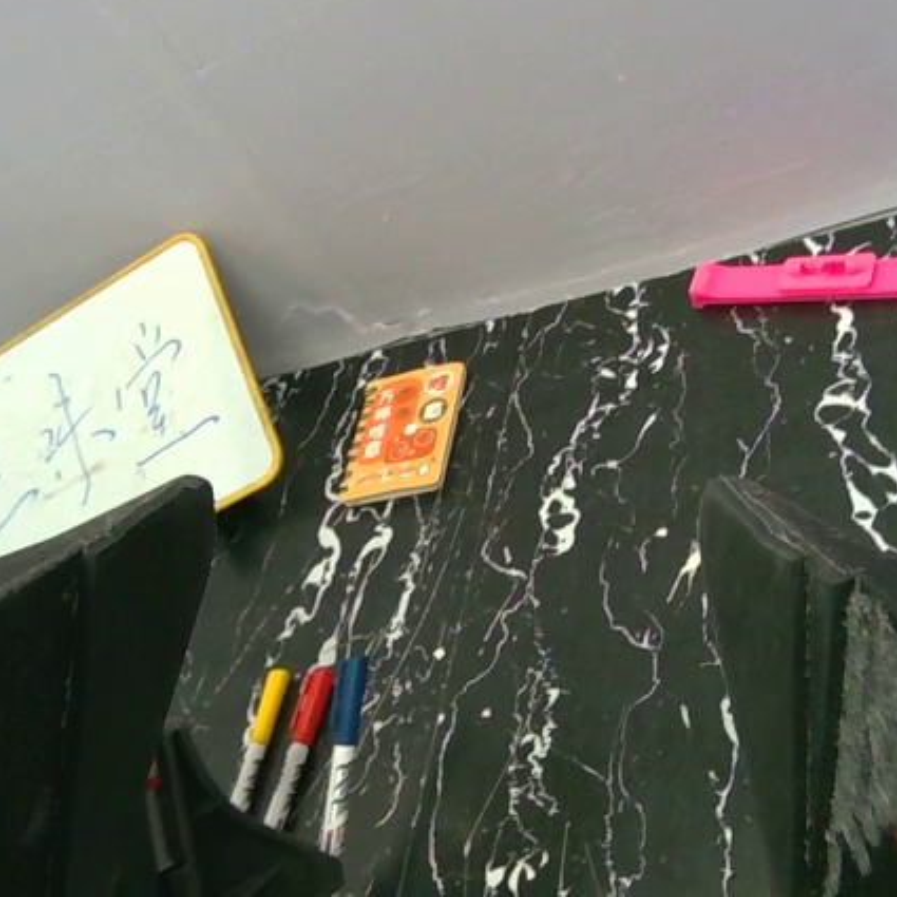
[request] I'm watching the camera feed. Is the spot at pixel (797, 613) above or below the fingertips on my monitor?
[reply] Below
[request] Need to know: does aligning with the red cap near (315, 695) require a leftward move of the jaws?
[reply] Yes
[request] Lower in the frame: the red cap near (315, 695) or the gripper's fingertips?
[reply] The red cap near (315, 695)
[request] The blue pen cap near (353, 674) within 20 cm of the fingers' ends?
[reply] No
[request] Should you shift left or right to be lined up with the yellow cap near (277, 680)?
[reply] left
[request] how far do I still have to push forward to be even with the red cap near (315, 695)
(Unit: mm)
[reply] 85
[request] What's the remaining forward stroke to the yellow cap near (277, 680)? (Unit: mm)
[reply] 100
